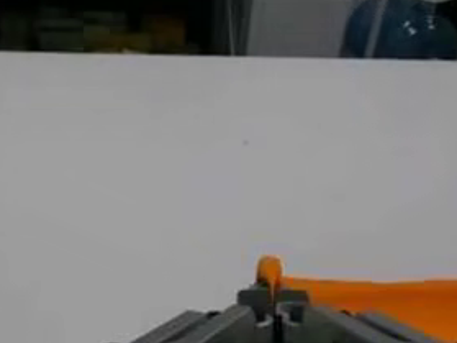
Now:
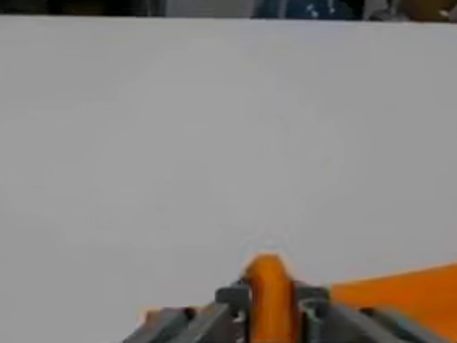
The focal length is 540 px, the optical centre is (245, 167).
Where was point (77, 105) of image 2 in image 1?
[162, 199]
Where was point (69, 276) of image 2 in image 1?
out of view
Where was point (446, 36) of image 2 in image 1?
out of view
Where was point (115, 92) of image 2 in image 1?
[214, 176]
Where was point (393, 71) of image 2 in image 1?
out of view
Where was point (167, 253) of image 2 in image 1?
out of view
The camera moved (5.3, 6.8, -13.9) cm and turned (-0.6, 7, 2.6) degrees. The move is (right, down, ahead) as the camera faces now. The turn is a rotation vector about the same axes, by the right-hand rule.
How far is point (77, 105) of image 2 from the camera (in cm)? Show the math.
In image 1: (162, 199)
Lens distortion: small
Without the rotation = (162, 199) rotated by (0.6, -7, -2.6) degrees = (94, 199)
Shift in y = 199 - 105 = 94 px
Pixels from centre = 199 - 167 = 32 px
Depth = (focal length * move down - pixels from centre * move ahead) / shift = (540 * 6.8 - 32 * (-13.9)) / 94 = (3672 - (-444.8)) / 94 = 4116.8 / 94 = 43.8 cm
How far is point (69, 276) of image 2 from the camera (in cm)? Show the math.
In image 1: out of view, so can't triangulate
Estimated depth: about 31.0 cm
